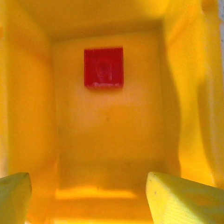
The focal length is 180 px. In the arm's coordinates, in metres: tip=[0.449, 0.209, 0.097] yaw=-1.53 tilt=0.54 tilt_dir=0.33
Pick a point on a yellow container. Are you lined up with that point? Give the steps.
Yellow container: at (24, 93)
Spot straight below the gripper: (102, 155)
Offset right in the image ≈ -0.046 m
Offset up in the image ≈ 0.050 m
Image right, in the arm's axes = (cos(yaw), sin(yaw)) = (cos(-1.53), sin(-1.53)) = (0.041, -0.999)
Image up, in the arm's axes = (-sin(yaw), cos(yaw)) = (0.999, 0.041)
Move = offset right * image right + offset up * image up = -0.046 * (0.041, -0.999) + 0.050 * (0.999, 0.041) = (0.048, 0.048) m
New position = tip + move = (0.449, 0.209) + (0.048, 0.048) = (0.497, 0.257) m
Distance to move = sqrt(0.048^2 + 0.048^2) = 0.068 m
Lined up (within 0.02 m)? 0.068 >= 0.02, so no
